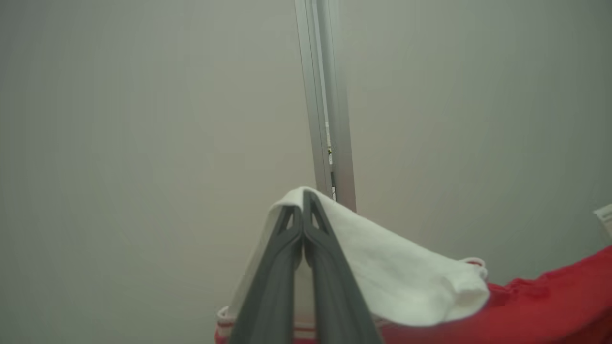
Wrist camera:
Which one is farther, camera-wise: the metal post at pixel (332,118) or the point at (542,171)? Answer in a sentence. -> Of the pair the metal post at pixel (332,118) and the point at (542,171), the one farther out is the point at (542,171).
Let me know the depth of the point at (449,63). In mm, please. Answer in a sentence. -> In camera coordinates, the point at (449,63) has a depth of 464 mm.
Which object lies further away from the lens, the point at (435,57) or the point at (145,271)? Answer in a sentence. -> Of the point at (435,57) and the point at (145,271), the camera is farther from the point at (435,57).
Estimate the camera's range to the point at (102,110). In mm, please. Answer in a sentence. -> The estimated depth of the point at (102,110) from the camera is 334 mm.
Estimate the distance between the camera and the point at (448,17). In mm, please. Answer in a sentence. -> The depth at the point at (448,17) is 446 mm.
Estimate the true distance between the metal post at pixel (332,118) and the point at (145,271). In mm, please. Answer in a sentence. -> The metal post at pixel (332,118) and the point at (145,271) sit about 415 mm from each other.
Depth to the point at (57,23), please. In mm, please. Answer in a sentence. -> The depth at the point at (57,23) is 303 mm.
